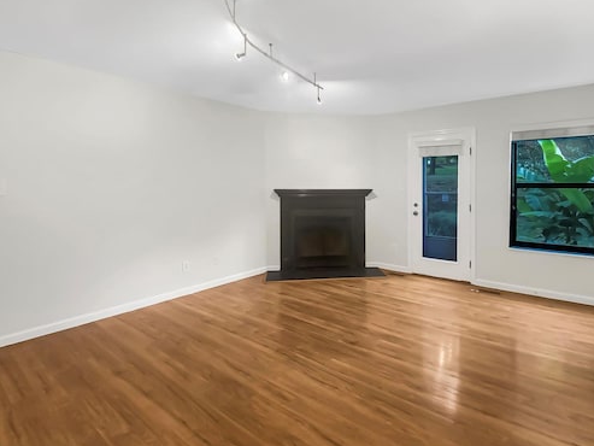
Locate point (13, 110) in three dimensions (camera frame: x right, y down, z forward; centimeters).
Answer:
(-237, -95, 319)

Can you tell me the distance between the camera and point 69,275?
356cm

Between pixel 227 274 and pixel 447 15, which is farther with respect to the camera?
pixel 227 274

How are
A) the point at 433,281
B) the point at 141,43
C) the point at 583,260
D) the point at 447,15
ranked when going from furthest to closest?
the point at 433,281 > the point at 583,260 > the point at 141,43 > the point at 447,15

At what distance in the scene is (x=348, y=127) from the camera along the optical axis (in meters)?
5.53

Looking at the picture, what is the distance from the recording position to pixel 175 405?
2232mm

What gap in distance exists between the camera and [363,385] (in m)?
2.33

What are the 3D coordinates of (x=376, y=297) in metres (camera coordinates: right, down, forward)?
(0.97, 0.88, 4.18)

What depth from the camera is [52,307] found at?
137 inches

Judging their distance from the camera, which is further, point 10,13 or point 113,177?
point 113,177

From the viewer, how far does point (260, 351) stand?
9.47 feet

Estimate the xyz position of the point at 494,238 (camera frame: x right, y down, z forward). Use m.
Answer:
(2.55, 0.19, 4.36)

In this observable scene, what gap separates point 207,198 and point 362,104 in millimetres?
2415

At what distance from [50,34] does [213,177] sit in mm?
2278

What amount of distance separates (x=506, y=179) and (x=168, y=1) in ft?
13.1

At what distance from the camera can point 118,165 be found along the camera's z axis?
151 inches

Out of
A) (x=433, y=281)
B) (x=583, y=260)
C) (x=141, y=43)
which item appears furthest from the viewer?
(x=433, y=281)

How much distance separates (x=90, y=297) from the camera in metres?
3.72

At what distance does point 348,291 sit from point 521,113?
9.91 feet

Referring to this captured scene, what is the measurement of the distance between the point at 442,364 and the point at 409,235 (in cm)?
292

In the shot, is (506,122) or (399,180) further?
(399,180)

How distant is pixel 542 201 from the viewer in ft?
13.1

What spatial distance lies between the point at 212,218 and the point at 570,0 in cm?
415
